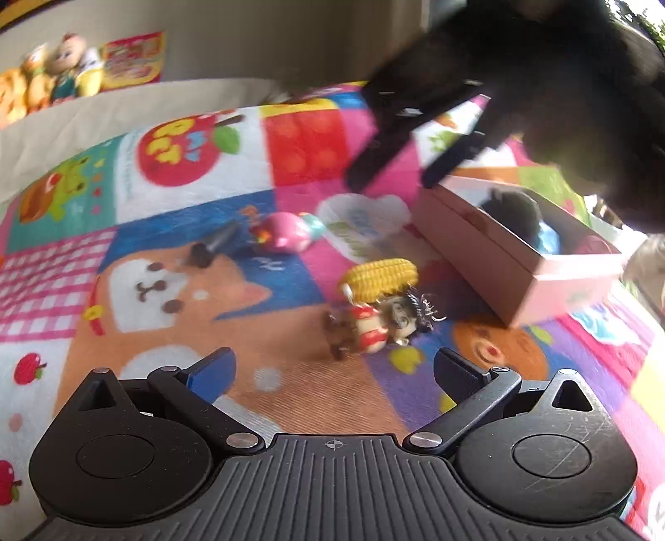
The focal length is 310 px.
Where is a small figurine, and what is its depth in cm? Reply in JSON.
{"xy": [282, 232], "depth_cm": 26.7}
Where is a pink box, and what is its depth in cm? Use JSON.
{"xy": [525, 286], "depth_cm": 20.6}
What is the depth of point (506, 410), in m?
0.079
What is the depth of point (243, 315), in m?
0.212
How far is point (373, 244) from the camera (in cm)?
32.6
